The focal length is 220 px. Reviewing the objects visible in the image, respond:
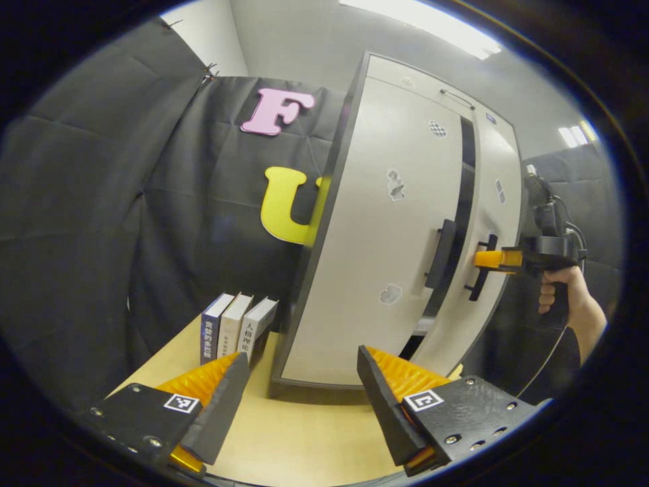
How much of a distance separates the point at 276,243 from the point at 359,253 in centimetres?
50.5

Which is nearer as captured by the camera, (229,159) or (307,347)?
(307,347)

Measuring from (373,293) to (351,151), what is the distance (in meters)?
0.311

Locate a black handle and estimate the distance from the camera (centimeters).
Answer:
(443, 253), 37.1 centimeters

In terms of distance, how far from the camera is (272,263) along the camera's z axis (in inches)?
32.78

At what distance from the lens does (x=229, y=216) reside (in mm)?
795

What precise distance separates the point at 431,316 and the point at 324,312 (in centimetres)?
25.4

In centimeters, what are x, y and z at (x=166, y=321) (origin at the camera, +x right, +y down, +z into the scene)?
(-71.6, 41.3, 73.7)

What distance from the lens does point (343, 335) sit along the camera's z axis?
1.338 feet

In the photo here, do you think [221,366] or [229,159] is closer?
[221,366]

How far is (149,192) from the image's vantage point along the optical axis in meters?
0.667

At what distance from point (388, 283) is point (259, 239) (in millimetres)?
573

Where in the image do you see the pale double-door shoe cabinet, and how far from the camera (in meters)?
(342,284), 0.395 meters

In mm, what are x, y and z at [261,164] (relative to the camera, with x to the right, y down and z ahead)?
(-255, -374, 814)

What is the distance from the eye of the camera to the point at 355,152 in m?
0.371

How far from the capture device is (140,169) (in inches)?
22.45

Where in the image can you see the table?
(288, 433)

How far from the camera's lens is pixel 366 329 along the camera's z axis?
412 millimetres

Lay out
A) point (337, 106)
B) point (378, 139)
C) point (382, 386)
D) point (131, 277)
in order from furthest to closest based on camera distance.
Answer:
point (337, 106)
point (131, 277)
point (378, 139)
point (382, 386)

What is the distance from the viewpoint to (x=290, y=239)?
82.9cm
